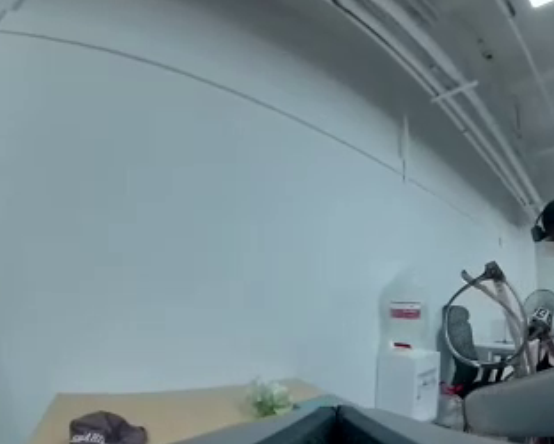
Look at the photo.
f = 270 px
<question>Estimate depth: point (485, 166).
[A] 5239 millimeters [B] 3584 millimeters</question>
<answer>[B] 3584 millimeters</answer>
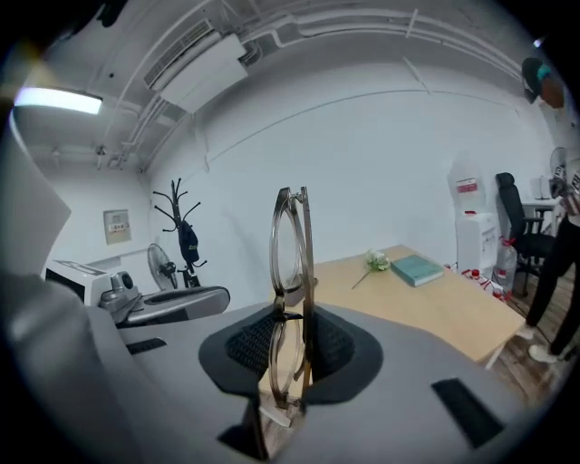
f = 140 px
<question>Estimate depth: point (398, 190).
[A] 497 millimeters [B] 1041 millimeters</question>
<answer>[B] 1041 millimeters</answer>
